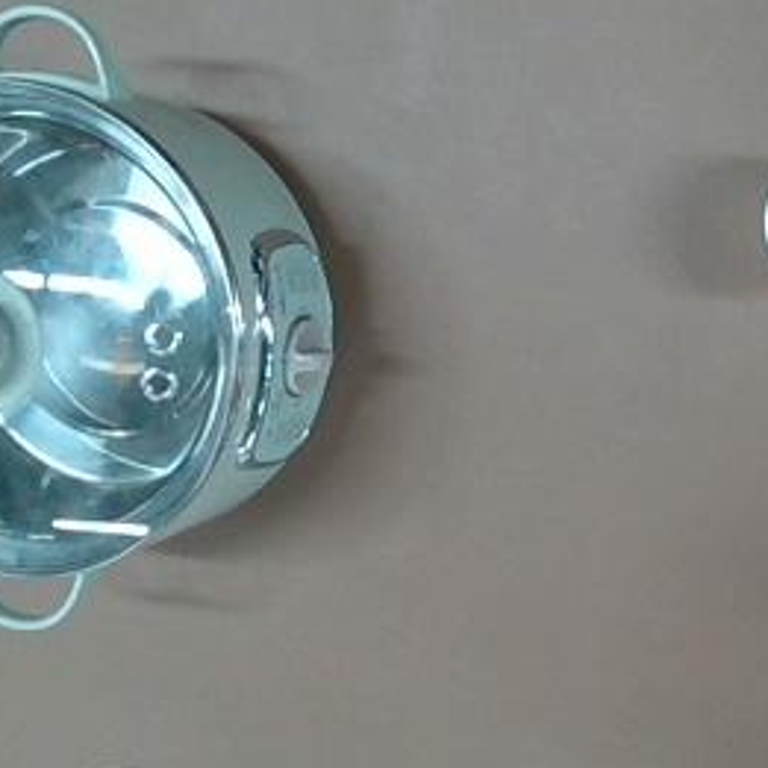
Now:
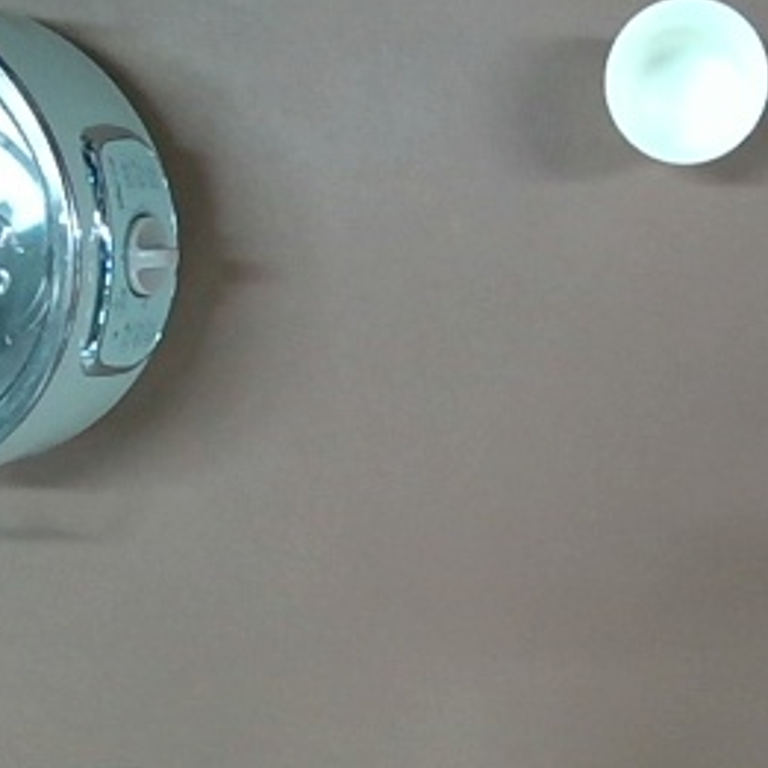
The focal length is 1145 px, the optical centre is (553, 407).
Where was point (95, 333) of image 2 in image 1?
[253, 425]
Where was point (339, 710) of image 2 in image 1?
out of view
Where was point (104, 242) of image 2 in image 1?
[266, 336]
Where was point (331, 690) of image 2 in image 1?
out of view
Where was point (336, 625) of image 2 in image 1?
[458, 713]
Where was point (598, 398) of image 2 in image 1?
[734, 514]
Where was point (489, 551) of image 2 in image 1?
[614, 655]
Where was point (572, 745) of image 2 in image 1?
out of view
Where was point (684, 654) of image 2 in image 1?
out of view
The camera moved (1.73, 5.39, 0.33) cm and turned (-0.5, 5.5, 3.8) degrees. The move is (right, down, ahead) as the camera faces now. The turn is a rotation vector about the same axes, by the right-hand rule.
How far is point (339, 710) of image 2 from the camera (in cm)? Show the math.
In image 1: out of view, so can't triangulate
Depth by eye ≈ 68.1 cm
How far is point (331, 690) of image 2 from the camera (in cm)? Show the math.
In image 1: out of view, so can't triangulate
Depth by eye ≈ 67.9 cm
